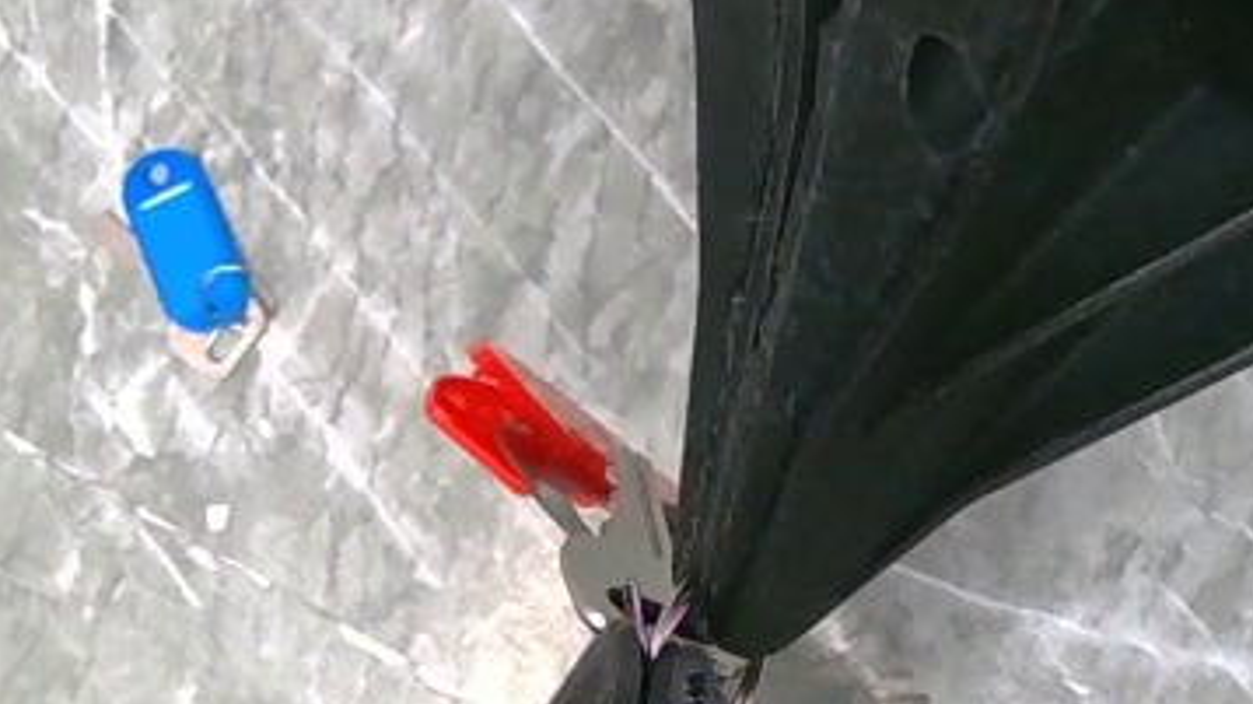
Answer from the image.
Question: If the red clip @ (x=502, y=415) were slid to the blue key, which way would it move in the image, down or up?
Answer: up

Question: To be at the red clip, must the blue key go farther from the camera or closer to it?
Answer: closer

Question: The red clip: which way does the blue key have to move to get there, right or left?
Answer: right

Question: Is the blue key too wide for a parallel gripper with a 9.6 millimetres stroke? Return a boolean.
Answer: True

